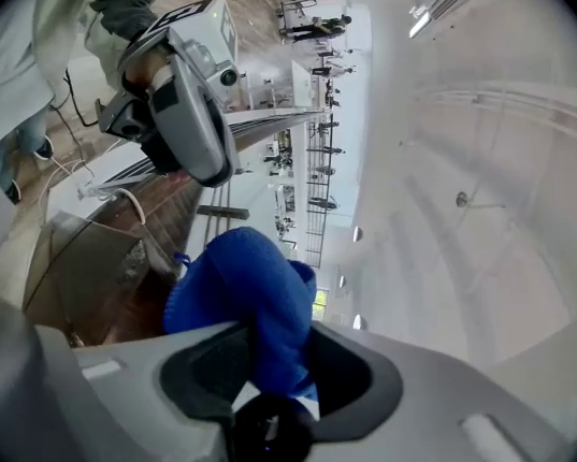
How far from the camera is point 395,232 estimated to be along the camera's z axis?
12.882ft

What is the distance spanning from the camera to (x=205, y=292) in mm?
90

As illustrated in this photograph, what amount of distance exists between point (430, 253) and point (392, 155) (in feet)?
10.46

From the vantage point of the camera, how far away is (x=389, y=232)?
4217 millimetres

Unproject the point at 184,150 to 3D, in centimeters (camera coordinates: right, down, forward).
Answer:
(-6.5, -5.1, 8.7)

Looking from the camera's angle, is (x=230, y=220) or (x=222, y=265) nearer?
(x=222, y=265)

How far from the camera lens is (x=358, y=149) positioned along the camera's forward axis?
5.45 meters

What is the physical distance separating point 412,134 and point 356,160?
7.954 ft

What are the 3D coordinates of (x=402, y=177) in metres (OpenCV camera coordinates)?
(3.084, -1.472, 3.828)

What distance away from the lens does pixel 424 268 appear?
2672mm

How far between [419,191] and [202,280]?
174.90 inches

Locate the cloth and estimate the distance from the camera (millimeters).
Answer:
[245,290], 84 millimeters

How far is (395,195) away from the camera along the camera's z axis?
4.11 meters

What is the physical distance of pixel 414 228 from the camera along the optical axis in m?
3.23

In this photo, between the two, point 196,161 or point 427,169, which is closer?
point 196,161

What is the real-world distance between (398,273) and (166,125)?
455.0cm

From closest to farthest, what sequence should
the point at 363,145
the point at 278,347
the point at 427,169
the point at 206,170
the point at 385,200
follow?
the point at 278,347 → the point at 206,170 → the point at 427,169 → the point at 385,200 → the point at 363,145

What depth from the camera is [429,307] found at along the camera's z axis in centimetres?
227.0
